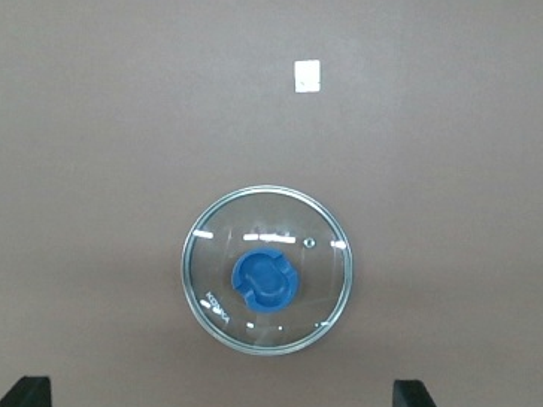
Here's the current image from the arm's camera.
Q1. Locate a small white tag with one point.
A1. (306, 78)

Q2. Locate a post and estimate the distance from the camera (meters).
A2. Not visible

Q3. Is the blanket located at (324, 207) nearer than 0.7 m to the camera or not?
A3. Can't see any blanket

